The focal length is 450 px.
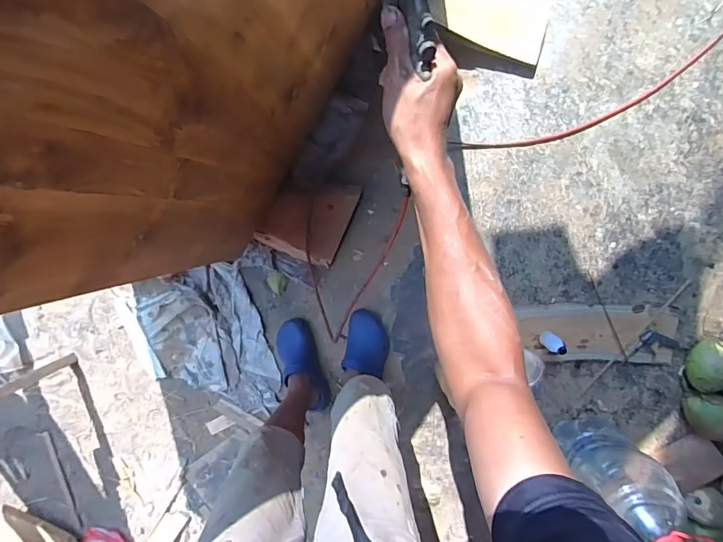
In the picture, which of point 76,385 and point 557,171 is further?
point 76,385

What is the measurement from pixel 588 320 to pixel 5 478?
183.2 cm

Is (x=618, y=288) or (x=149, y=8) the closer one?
(x=149, y=8)

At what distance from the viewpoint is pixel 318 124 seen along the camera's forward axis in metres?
1.205

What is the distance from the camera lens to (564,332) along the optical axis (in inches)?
47.50

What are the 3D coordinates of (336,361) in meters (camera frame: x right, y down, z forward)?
(-0.070, 0.267, 1.299)

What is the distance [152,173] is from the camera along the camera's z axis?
657mm

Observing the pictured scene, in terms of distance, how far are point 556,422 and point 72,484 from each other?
1504mm

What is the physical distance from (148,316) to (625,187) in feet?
4.506

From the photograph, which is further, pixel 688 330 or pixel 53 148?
pixel 688 330

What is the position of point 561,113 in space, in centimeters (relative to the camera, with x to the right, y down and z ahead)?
(51.3, -40.1, 114.2)

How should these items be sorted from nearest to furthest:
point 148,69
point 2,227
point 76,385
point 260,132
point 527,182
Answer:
point 2,227 → point 148,69 → point 260,132 → point 527,182 → point 76,385

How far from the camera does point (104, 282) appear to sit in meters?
0.698

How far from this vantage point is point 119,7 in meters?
0.458

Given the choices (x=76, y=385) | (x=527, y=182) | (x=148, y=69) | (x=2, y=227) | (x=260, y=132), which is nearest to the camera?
(x=2, y=227)

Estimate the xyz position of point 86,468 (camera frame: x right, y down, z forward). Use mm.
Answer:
(-857, 622, 1414)

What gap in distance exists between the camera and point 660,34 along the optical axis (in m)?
1.109

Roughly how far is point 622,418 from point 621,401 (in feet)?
0.159

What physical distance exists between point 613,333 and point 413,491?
71.6 cm

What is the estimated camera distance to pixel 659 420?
120.1 centimetres

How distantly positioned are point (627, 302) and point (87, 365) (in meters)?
1.580

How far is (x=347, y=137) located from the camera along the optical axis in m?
1.190

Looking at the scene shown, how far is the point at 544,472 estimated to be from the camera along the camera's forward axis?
32.6 cm
